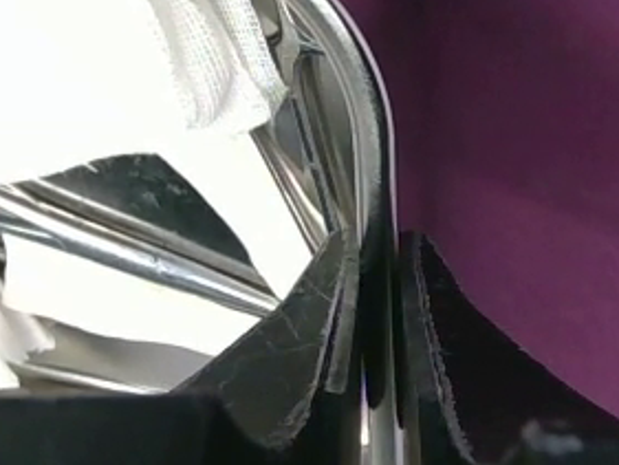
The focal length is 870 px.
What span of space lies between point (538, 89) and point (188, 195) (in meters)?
0.076

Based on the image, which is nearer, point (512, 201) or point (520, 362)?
point (520, 362)

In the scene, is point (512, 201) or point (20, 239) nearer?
point (512, 201)

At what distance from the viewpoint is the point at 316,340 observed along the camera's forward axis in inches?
3.80

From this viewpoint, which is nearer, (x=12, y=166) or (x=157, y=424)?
(x=157, y=424)

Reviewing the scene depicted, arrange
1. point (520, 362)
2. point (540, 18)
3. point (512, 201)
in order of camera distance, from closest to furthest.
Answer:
point (520, 362) → point (540, 18) → point (512, 201)

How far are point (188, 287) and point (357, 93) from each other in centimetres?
9.8

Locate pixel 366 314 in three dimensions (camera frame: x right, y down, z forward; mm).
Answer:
(8, 11, 126)

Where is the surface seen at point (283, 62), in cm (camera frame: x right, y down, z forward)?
(-0.4, -3.0, 15.0)

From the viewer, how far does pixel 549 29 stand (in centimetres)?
14.0

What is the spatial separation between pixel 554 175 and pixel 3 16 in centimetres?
10.0

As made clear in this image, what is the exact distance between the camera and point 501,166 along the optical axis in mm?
159

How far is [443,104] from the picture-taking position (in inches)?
6.13

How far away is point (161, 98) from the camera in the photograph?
0.146 meters

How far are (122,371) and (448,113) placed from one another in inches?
4.41

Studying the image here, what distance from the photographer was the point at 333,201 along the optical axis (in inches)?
6.56

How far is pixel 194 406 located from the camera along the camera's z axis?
0.121 feet

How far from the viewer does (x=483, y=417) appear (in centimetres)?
7.3

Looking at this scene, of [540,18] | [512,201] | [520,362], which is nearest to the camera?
[520,362]

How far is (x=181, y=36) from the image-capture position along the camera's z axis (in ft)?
0.469

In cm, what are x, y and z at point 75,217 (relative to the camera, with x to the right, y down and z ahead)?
(-5.2, -0.4, 20.0)
